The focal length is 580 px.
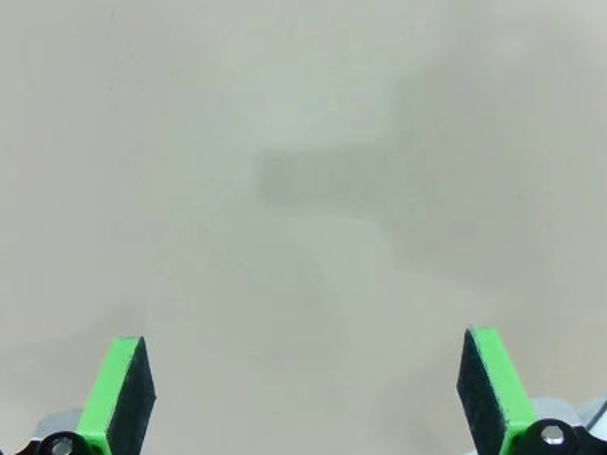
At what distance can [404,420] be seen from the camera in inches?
13.82

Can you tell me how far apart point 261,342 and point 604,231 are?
0.212 meters

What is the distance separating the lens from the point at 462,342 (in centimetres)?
33.4

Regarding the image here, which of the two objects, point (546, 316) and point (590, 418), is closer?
point (546, 316)

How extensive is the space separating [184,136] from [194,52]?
46mm

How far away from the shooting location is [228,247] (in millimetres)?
325

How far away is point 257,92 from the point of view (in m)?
0.300

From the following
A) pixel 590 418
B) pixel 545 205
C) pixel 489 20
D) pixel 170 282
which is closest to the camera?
pixel 489 20

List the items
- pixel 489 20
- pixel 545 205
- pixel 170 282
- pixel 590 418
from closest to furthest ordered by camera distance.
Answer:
1. pixel 489 20
2. pixel 545 205
3. pixel 170 282
4. pixel 590 418

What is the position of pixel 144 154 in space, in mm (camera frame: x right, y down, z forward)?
(-88, -40, 313)

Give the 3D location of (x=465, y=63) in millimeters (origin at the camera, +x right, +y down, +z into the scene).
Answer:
(85, -85, 289)

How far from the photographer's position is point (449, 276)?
322mm

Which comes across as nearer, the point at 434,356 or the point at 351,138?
the point at 351,138

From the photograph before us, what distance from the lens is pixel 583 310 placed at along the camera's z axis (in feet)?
1.063

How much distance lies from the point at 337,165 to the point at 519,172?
0.101 meters

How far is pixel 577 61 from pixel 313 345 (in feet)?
0.722

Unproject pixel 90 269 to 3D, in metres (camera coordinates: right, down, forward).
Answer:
(-0.128, 0.027, 0.335)

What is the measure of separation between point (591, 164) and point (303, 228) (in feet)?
0.548

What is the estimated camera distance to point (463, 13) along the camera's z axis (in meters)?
0.281

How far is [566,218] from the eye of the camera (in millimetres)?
309

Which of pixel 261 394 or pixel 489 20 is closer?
pixel 489 20

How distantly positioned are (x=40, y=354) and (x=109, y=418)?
0.976 feet

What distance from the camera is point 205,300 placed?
335mm
